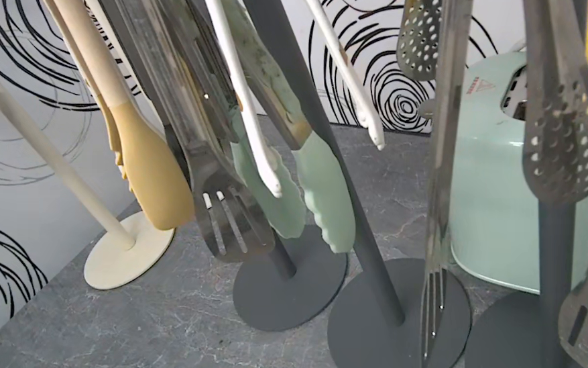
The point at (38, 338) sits 617 millimeters from the camera.
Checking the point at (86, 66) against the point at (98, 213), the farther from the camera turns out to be the point at (98, 213).
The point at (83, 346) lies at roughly 571 millimeters from the camera.
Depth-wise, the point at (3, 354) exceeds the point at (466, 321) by 232 millimeters.
